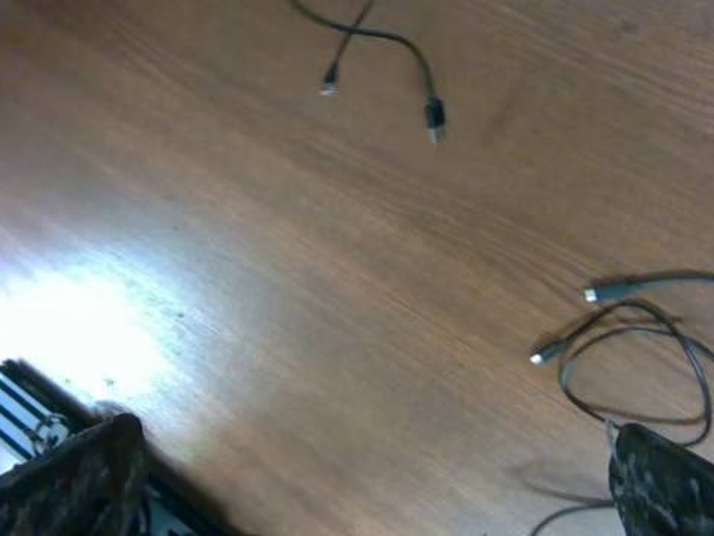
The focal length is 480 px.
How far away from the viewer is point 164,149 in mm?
470

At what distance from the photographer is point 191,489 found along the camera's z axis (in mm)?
448

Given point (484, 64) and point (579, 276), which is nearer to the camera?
point (579, 276)

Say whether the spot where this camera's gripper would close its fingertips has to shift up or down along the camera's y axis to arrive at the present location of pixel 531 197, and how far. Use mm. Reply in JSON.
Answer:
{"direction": "up", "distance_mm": 91}

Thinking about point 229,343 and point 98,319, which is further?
point 98,319

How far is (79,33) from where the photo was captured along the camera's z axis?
502 mm

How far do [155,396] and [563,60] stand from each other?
0.463m

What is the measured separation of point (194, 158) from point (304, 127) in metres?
0.112

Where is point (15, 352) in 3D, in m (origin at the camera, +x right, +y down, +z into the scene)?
(-0.347, 0.086, 0.507)

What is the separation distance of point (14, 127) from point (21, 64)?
6.6 cm

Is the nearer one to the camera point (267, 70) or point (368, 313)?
point (368, 313)

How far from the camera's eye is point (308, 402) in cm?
42.1

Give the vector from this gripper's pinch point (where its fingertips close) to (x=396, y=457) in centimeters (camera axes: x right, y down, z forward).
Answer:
(2.8, 12.3, 30.4)

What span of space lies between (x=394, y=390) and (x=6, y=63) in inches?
20.74

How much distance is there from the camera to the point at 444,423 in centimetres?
38.9

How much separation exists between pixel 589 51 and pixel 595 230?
143 mm

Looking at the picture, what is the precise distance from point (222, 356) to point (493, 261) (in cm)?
25.4

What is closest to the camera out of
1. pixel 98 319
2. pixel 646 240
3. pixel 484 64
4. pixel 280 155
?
pixel 646 240

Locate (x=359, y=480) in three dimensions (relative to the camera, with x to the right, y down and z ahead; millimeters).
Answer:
(2, 179, 406)

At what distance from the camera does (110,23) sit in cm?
49.3

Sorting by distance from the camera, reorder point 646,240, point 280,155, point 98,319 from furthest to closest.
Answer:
point 98,319, point 280,155, point 646,240

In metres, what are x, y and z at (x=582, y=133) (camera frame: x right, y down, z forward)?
(0.178, -0.106, 0.369)

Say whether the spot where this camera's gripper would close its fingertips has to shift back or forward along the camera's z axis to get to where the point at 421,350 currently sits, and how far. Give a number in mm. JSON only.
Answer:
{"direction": "forward", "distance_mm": 302}

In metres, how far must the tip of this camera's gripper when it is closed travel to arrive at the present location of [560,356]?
0.315

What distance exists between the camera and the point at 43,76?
0.512 m

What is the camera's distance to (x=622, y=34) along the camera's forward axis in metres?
0.364

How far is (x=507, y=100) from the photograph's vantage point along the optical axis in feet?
1.266
